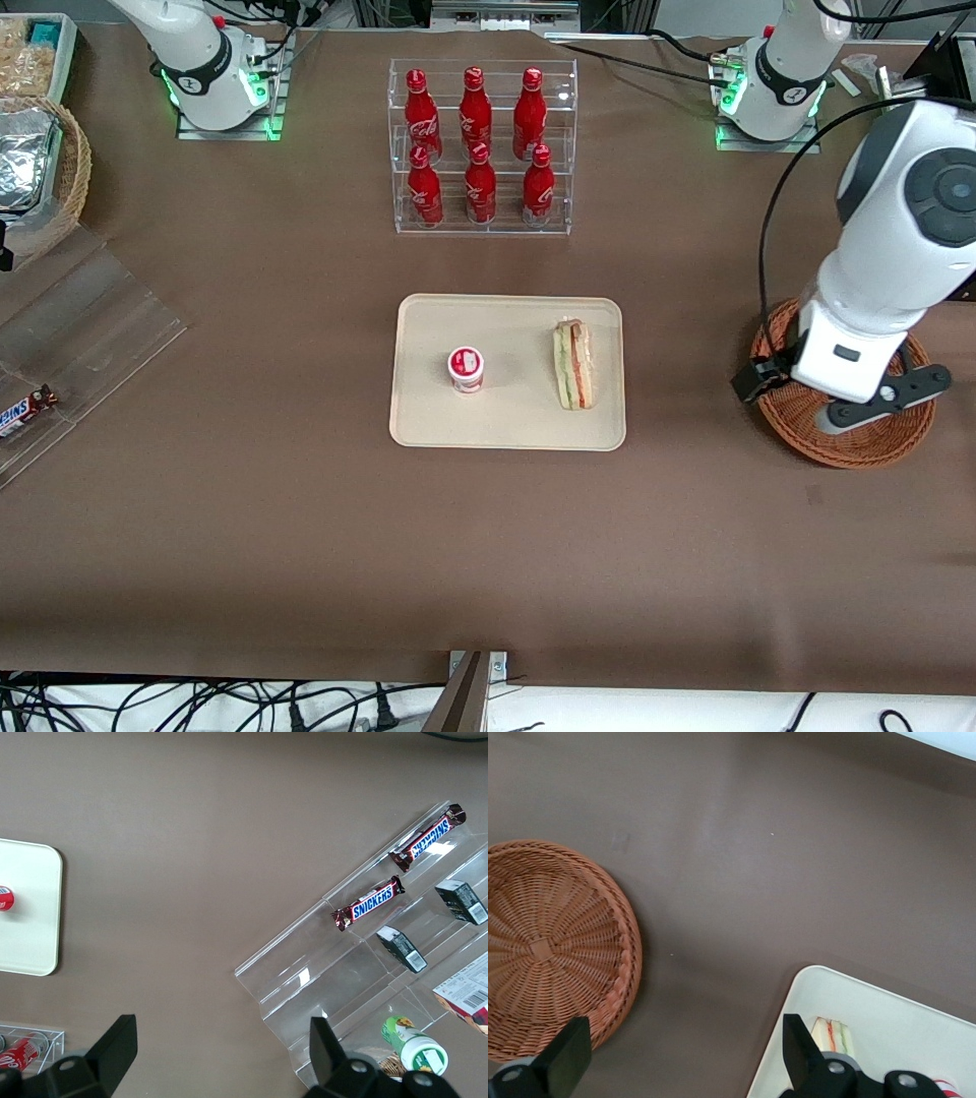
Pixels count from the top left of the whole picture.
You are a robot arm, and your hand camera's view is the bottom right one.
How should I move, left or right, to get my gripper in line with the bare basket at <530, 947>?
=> left
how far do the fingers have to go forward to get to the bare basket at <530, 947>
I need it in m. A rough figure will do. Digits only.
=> 0.29
